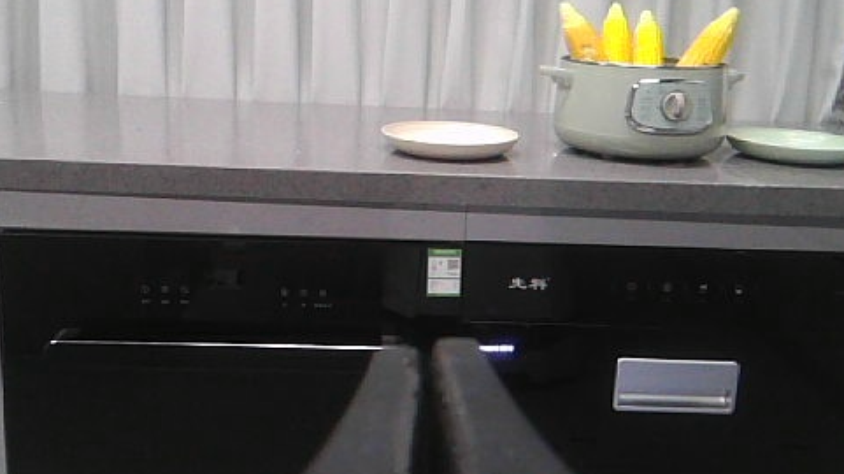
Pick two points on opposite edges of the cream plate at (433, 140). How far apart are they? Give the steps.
Real size: about 17.2 cm
Edge pixels: (388, 140), (516, 140)
Size in pixels = 516 - 388 = 128 px
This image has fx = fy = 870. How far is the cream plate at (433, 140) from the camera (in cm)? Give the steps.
Distance from the camera = focal length * real size / size in pixels = 870 * 17.2 / 128 = 116.9 cm
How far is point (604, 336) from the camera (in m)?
1.134
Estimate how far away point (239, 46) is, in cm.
163.1
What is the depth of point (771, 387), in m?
1.159
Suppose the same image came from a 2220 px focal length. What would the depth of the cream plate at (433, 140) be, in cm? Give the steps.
Distance from the camera = focal length * real size / size in pixels = 2220 * 17.2 / 128 = 298.3 cm
